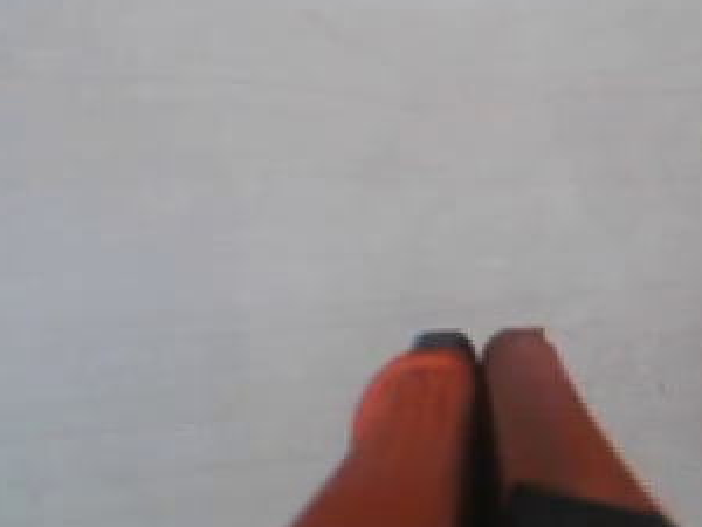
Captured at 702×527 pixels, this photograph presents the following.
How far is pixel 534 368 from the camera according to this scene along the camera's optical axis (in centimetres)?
10.7

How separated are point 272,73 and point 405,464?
0.147m

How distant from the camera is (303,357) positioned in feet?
0.750

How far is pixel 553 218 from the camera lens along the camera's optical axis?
229 mm

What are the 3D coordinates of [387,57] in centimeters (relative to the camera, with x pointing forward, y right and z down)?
(22.7, 0.7, -4.1)

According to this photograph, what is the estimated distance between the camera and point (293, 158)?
0.746 feet

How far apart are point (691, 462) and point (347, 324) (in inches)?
2.90

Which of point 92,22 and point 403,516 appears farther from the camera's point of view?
point 92,22

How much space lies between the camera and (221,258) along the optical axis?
0.746ft

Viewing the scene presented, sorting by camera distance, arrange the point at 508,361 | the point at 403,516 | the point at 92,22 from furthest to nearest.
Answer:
the point at 92,22 → the point at 508,361 → the point at 403,516

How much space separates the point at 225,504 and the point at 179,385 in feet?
0.078

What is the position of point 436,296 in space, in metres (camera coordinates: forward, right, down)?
(0.229, 0.017, 0.006)

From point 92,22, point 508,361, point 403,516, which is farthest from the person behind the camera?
point 92,22

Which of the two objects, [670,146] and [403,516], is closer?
[403,516]

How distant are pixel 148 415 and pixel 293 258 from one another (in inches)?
1.54

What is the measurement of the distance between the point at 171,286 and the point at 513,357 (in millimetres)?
128

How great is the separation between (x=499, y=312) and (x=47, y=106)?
0.096 meters

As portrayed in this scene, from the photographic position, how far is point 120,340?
8.95 inches

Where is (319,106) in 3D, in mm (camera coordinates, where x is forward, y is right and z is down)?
(227, -6, -31)

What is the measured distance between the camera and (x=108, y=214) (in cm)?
22.6

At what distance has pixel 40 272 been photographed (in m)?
0.226

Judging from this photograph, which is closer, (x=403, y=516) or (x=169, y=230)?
(x=403, y=516)

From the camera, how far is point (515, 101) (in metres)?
0.228
